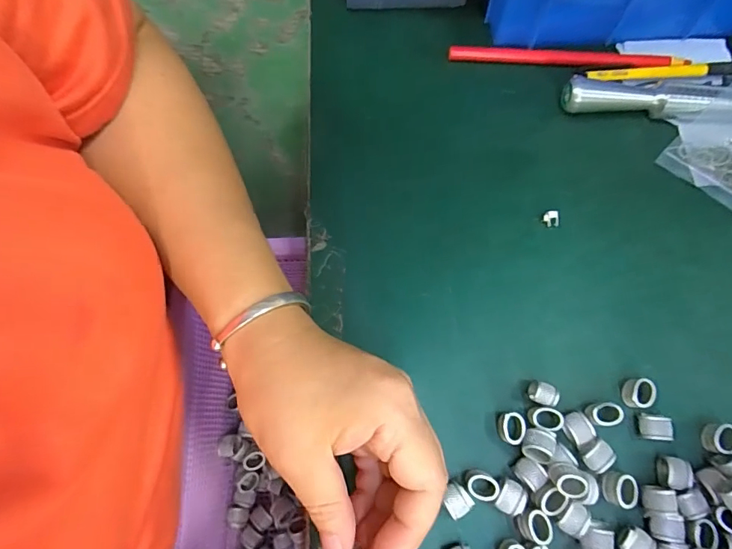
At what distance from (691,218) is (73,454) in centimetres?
35.7

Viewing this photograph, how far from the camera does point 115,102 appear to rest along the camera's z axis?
0.22 meters

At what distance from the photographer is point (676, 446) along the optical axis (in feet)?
0.83

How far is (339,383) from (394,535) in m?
0.07

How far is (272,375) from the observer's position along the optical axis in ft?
0.62

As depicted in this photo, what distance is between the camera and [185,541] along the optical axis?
0.954ft

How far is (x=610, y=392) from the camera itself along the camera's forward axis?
26.6cm

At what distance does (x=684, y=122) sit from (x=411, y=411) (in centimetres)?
27.7

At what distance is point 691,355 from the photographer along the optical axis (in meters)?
0.27

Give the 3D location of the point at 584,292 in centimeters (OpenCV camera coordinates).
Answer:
(13.5, 1.1, 28.1)

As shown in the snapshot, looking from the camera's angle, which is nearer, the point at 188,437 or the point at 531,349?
the point at 531,349

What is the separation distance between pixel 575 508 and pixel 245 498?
23.2cm

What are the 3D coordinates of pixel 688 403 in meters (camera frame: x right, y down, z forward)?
(0.186, 0.074, 0.262)

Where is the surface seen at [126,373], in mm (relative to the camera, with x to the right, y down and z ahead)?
(-101, 42, 192)

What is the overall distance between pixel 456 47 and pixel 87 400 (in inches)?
12.25

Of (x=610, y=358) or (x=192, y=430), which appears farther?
(x=192, y=430)

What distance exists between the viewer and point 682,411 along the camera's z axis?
0.856ft

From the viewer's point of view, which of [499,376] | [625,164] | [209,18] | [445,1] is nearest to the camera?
[499,376]

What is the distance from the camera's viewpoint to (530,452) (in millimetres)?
243

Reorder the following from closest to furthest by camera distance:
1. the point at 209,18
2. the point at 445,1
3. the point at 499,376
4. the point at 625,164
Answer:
1. the point at 499,376
2. the point at 625,164
3. the point at 445,1
4. the point at 209,18

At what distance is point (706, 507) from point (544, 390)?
0.10 m

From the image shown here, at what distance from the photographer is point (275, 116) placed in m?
1.17

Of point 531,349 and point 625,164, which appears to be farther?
point 625,164
